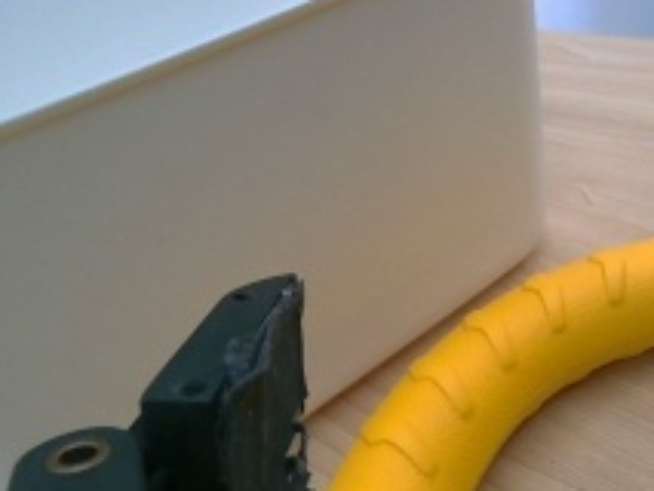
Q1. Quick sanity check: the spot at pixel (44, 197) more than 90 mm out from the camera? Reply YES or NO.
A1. YES.

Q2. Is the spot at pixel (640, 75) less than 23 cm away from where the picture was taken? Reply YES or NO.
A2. NO.

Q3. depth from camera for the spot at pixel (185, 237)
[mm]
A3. It's 195 mm away.

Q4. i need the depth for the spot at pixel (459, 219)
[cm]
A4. About 25.6 cm.

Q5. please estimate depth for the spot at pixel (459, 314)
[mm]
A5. That's 282 mm.

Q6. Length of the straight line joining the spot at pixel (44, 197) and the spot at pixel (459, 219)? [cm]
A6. approx 14.5 cm

